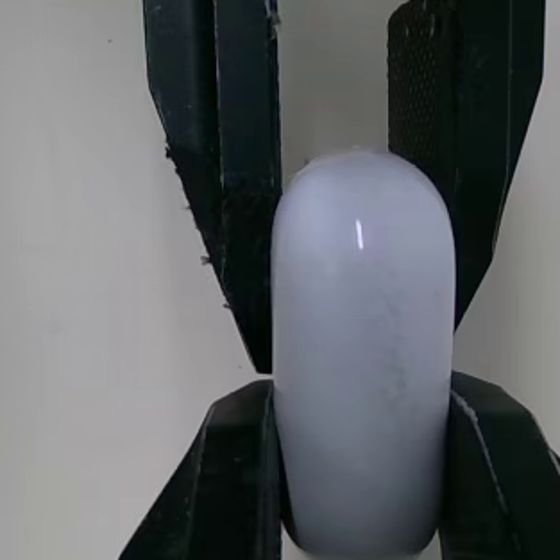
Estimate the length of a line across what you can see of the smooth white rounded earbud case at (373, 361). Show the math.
True size ~ 2.0 cm
Edge pixels: (274, 361), (449, 361)
Size in pixels = 449 - 274 = 175 px
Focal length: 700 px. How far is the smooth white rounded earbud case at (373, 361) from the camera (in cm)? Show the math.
Depth = focal length * true size / size in pixels = 700 * 2.0 / 175 = 8.0 cm
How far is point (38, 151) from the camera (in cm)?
19.3
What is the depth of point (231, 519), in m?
0.066
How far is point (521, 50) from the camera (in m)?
0.084
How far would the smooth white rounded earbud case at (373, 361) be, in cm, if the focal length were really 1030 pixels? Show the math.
Depth = focal length * true size / size in pixels = 1030 * 2.0 / 175 = 11.8 cm
